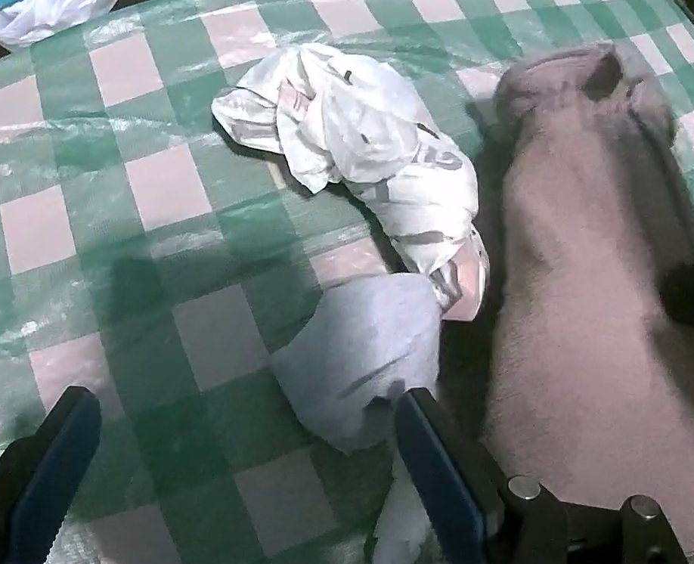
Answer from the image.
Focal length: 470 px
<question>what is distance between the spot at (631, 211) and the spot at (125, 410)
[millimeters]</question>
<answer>197 mm</answer>
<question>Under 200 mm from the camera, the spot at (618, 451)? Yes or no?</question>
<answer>yes</answer>
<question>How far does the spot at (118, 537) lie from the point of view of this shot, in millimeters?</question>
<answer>136 mm</answer>
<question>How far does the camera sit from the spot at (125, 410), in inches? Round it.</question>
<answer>6 in</answer>
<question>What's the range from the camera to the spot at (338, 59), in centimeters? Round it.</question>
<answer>18 cm</answer>
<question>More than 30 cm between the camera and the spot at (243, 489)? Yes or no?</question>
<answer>no</answer>
